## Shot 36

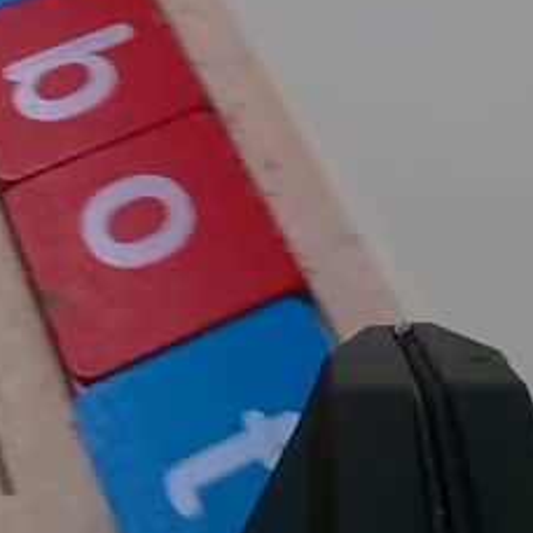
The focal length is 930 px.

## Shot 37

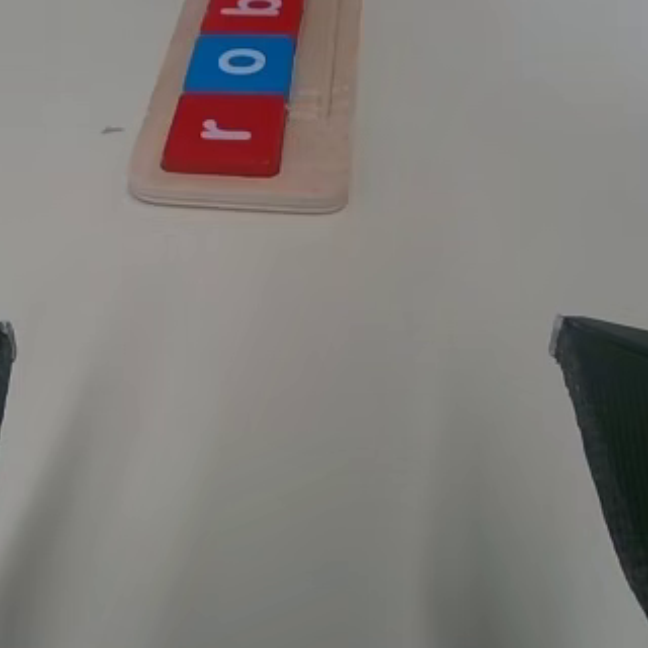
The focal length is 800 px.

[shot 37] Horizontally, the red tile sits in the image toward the left.
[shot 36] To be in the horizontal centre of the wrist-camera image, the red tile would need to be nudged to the right.
